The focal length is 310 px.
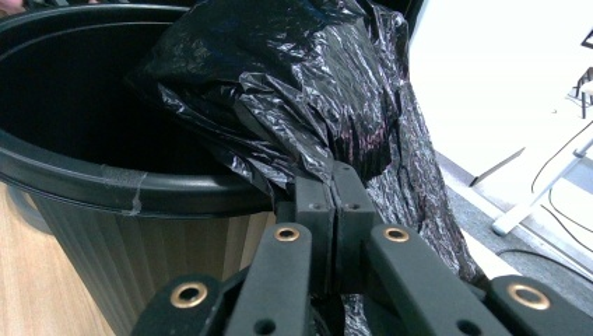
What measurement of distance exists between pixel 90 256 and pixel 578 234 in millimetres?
2196

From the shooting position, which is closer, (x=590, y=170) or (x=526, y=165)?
(x=590, y=170)

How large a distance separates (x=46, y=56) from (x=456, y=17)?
6.459ft

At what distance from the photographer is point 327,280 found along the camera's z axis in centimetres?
8.1

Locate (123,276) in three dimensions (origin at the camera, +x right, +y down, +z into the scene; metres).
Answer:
(-0.094, 0.060, 0.165)

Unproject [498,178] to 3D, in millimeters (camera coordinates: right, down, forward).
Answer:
(1263, 69, 1882)

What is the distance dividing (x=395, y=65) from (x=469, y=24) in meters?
1.89

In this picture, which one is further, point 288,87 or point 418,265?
point 288,87

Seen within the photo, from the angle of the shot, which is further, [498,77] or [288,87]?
[498,77]

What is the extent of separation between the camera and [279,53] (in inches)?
4.64

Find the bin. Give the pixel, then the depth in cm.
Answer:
[105,189], 10.5 cm

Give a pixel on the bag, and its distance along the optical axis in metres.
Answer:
(308,91), 0.109 metres

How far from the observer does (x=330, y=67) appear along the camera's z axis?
12.2 centimetres

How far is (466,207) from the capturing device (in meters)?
1.60

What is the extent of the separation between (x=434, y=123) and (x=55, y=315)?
209.6 centimetres

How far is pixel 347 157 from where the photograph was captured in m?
0.12

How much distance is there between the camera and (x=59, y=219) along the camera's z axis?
0.15m

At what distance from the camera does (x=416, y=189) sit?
0.453ft

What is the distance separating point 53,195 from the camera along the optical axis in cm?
10.8
